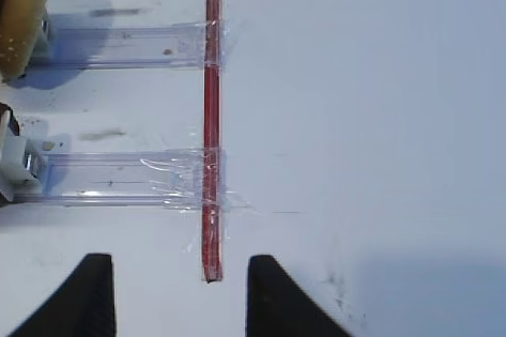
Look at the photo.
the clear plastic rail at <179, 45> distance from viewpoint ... 38.7 cm
